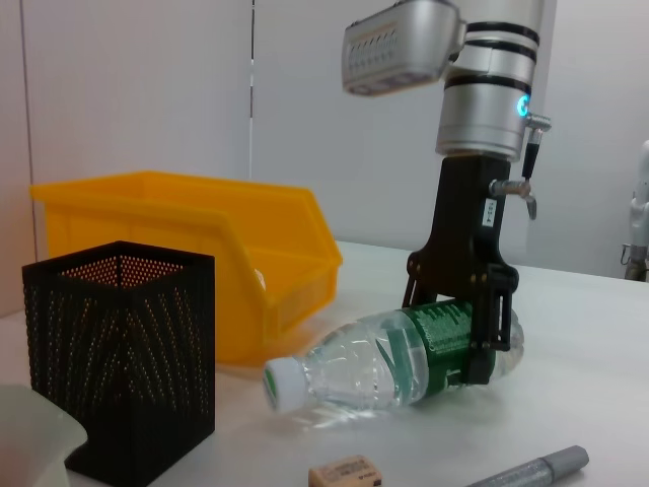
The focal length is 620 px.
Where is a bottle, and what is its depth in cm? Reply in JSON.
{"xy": [355, 370], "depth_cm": 37.6}
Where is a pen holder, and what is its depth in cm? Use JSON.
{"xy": [123, 355], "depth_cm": 30.3}
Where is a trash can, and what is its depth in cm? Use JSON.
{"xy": [204, 233], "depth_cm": 43.9}
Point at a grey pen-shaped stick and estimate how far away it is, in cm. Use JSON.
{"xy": [532, 472], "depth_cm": 33.2}
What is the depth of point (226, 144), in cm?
86.4
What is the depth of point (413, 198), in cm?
85.9
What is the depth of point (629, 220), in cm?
236.7
